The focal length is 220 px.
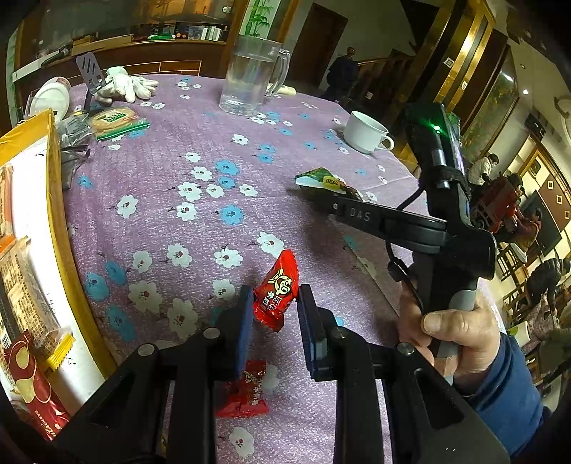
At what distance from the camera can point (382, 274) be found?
208 millimetres

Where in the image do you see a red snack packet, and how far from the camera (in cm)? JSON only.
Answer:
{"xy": [277, 290], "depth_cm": 11.2}

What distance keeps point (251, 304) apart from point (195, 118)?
0.31 meters

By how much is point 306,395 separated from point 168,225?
0.548ft

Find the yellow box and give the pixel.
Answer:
(53, 199)

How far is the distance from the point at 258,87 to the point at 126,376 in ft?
1.34

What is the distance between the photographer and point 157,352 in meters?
0.07

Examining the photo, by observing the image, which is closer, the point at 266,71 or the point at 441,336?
the point at 441,336

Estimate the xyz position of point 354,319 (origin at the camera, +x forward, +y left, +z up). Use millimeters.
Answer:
(166, -67, -72)

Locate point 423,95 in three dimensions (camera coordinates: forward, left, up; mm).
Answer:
(1360, -1354, 1258)

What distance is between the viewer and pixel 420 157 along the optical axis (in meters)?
0.11

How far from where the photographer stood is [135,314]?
0.380 ft

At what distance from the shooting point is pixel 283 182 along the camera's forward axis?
0.25 meters

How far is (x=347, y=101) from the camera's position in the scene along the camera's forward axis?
2.88 meters

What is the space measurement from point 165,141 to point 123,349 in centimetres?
24.1

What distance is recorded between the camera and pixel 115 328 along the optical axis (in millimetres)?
102

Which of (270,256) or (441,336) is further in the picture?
(270,256)

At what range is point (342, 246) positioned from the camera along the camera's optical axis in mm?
216

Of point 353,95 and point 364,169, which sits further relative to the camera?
point 353,95
